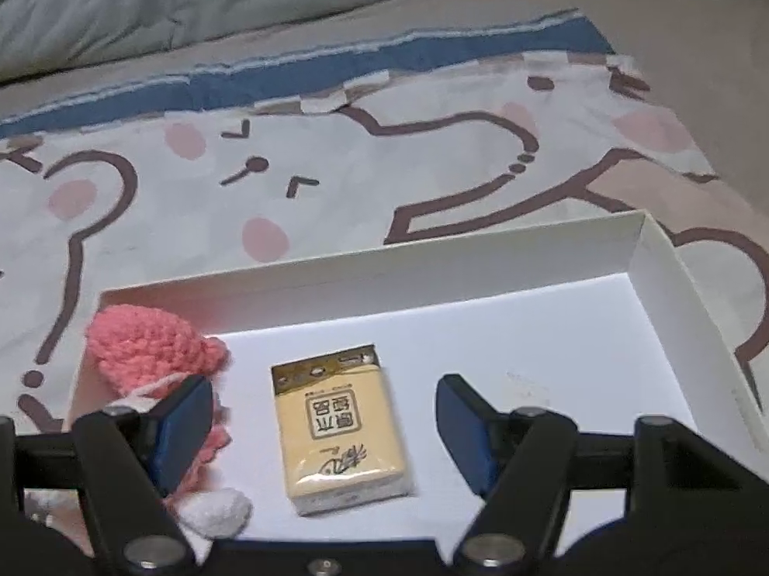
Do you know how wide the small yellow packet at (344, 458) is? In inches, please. The small yellow packet at (344, 458) measures 2.1 in across.
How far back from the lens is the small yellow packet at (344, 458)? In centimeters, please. The z-distance from the camera to the small yellow packet at (344, 458) is 24.2 cm.
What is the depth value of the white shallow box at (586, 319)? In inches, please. The white shallow box at (586, 319) has a depth from the camera of 11.9 in.
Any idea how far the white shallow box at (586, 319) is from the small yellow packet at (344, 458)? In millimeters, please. Going straight from the white shallow box at (586, 319) to the small yellow packet at (344, 458) covers 160 mm.
